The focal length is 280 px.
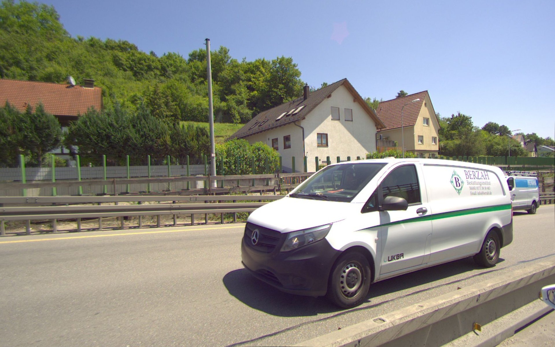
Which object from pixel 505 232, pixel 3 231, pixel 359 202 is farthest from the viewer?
pixel 3 231

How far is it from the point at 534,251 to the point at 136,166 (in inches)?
698

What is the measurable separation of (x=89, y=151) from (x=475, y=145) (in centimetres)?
7696

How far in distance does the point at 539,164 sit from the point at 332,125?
63.9ft

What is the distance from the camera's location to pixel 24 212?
22.6 feet

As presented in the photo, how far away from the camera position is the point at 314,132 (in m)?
28.5

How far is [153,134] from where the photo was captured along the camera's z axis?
1657 cm

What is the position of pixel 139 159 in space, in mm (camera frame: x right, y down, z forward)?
(-8424, -924, 17075)

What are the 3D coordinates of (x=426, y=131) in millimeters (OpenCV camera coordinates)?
(22665, -6499, 43837)

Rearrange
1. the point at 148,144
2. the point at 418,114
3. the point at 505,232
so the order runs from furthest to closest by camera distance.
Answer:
the point at 418,114, the point at 148,144, the point at 505,232

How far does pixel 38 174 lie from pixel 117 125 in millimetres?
4418

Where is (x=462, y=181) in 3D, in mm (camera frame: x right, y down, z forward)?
(3083, 98, 4807)

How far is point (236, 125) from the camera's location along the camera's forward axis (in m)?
52.5

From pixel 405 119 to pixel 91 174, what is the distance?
1579 inches

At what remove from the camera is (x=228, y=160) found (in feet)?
63.7

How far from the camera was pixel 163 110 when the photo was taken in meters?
28.0

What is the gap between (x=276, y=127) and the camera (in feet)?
101

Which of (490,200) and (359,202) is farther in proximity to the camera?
(490,200)

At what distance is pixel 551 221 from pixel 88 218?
647 inches

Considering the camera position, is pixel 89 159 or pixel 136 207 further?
pixel 89 159

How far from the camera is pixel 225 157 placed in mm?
19326

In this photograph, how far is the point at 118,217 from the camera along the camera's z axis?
28.7 ft
